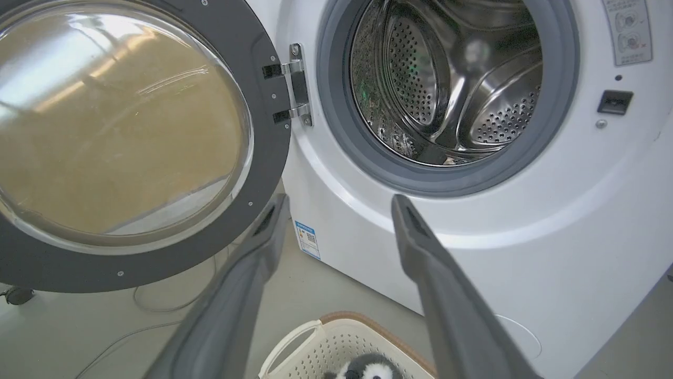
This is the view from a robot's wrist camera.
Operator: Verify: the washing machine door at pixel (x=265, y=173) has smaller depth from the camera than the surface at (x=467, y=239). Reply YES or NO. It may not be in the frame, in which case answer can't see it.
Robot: NO
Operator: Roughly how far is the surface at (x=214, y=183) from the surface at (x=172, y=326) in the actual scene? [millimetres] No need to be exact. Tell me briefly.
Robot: It comes to 417 millimetres.
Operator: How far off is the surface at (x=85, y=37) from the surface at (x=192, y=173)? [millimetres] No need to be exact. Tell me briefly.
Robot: Close to 217 millimetres.
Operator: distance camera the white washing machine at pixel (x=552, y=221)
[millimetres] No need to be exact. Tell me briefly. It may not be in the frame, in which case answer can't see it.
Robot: It's 304 millimetres away.
